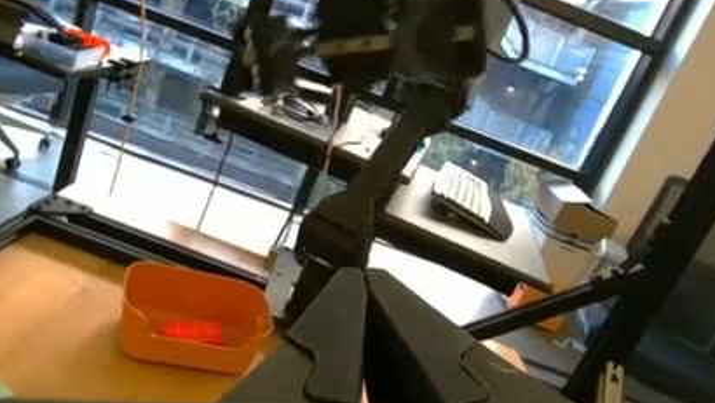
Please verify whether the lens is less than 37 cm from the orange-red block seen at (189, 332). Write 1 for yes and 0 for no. 0
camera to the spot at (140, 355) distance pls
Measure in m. Estimated at 0.537 m.
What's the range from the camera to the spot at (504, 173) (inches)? Roughly 143.4 in from the viewpoint.
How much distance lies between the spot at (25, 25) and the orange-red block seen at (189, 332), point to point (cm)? approx 166.8 cm
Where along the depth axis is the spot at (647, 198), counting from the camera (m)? Approximately 3.284 m.
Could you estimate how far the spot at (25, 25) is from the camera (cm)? Roughly 177.8 cm from the viewpoint.
